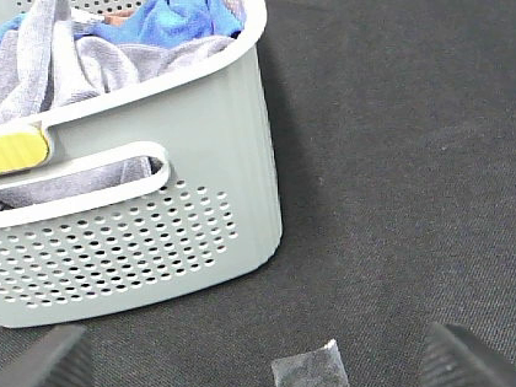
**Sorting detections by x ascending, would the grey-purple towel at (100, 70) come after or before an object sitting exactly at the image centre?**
Before

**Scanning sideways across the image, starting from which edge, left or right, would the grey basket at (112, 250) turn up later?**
Right

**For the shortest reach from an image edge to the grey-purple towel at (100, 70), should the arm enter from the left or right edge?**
Left

